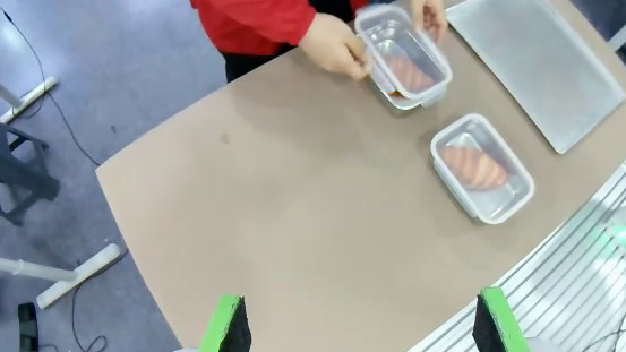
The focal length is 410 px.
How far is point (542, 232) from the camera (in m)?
0.739
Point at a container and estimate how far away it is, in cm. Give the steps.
Position in the image: (494, 205)
Endpoints: (447, 127), (513, 213)
Size in pixels = sqrt((513 - 447)^2 + (213 - 127)^2) = 108 px
True size ≈ 19.3 cm
Depth = focal length * true size / size in pixels = 410 * 19.3 / 108 = 73.3 cm
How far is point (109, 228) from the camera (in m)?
1.470
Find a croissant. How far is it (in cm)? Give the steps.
Position in the image: (473, 168)
Endpoints: (452, 146), (494, 188)
Size in pixels = sqrt((494 - 452)^2 + (188 - 146)^2) = 59 px
True size ≈ 11.2 cm
Depth = focal length * true size / size in pixels = 410 * 11.2 / 59 = 77.8 cm
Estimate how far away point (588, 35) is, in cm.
90.6
